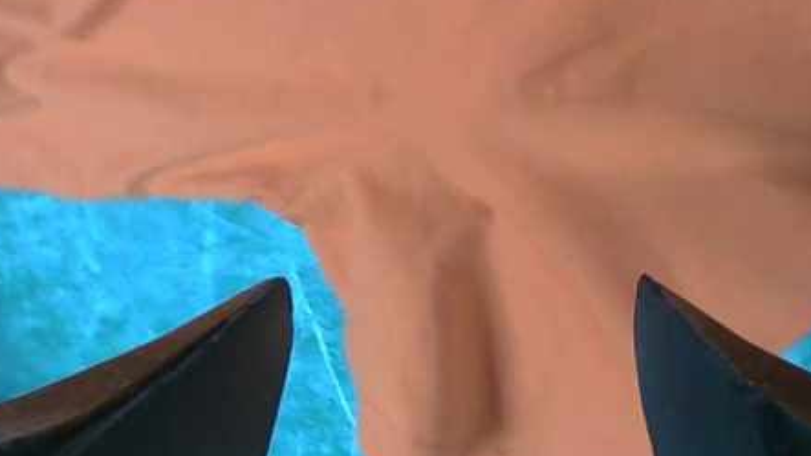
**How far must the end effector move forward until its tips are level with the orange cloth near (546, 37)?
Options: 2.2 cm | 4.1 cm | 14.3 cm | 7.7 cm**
7.7 cm

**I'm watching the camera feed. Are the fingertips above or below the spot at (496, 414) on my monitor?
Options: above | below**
above

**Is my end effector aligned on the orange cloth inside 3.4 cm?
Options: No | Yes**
Yes

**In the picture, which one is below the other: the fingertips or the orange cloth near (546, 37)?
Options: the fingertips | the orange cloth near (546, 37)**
the fingertips

